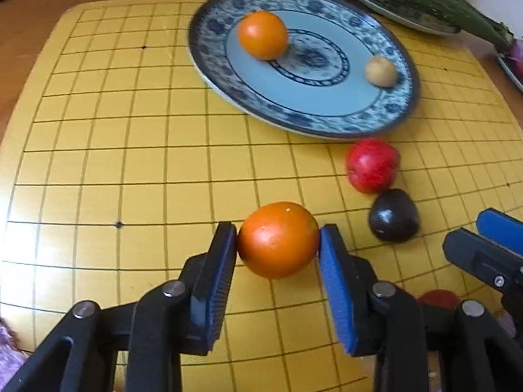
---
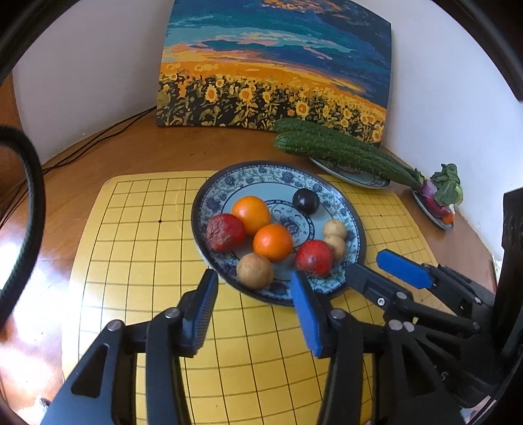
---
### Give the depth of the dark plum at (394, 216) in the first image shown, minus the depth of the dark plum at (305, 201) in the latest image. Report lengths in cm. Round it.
-6 cm

